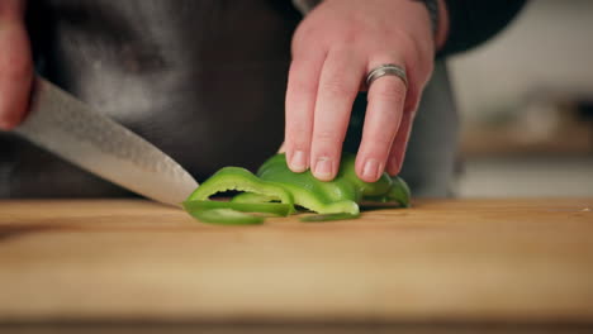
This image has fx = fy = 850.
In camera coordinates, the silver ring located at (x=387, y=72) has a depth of 0.476 meters.
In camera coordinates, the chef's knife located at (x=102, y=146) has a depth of 0.509 meters.
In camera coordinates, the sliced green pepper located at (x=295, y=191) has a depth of 0.449 meters.
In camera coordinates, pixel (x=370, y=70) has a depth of 0.483 meters.
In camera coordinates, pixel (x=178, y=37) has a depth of 0.589 meters.
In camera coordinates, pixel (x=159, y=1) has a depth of 0.587 meters.
